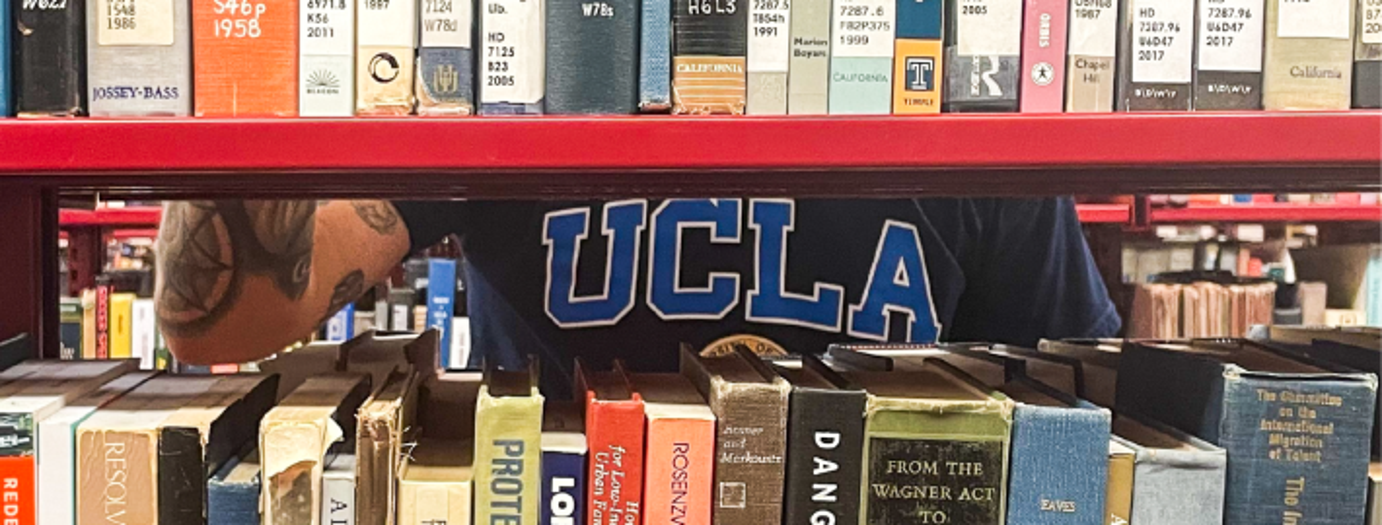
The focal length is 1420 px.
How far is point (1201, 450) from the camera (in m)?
1.285
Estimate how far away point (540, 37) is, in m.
1.265
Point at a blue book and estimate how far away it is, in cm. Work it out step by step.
Location: (440, 302)
Edges: (438, 259), (444, 364)
Span in pixels = sqrt((444 - 438)^2 + (364 - 259)^2) = 105 px
True span ≈ 20.0 cm
Depth = focal length * true span / span in pixels = 1420 * 20.0 / 105 = 270.5 cm
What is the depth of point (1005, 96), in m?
1.268
